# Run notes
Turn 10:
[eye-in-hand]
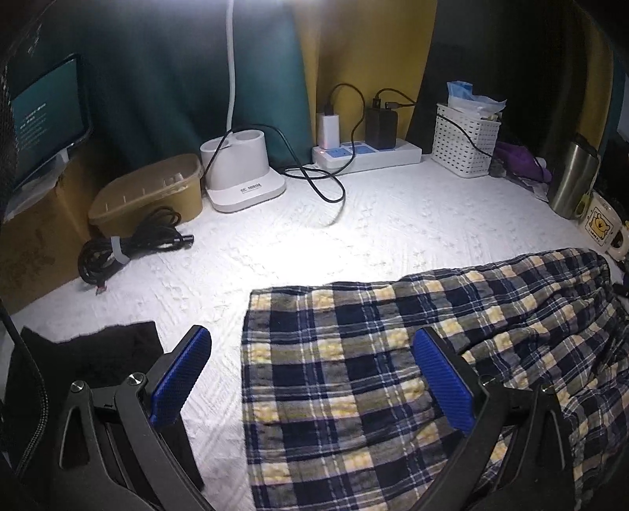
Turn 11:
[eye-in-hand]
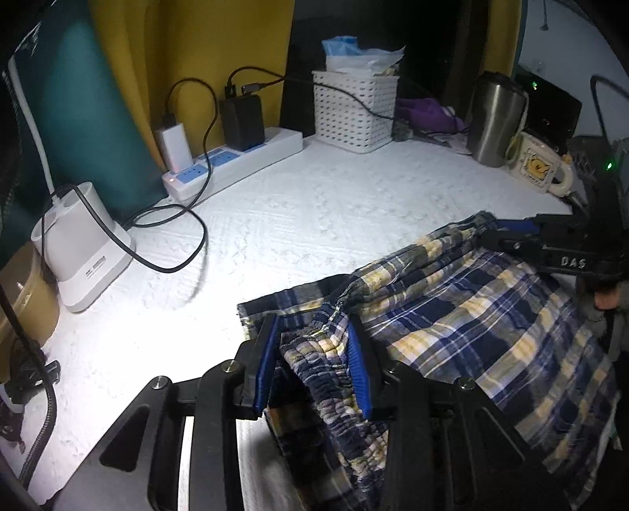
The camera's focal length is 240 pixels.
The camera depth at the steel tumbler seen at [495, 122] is 25.7 cm.
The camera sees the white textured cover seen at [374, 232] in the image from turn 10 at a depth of 25.6 cm.
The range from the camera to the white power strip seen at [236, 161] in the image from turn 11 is 25.5 cm.
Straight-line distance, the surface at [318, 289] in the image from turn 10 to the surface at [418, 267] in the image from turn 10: 10.1 cm.
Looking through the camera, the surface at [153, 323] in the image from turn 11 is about 14.4 cm away.
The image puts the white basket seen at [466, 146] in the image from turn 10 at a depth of 31.3 cm.
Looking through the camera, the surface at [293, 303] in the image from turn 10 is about 18.5 cm away.
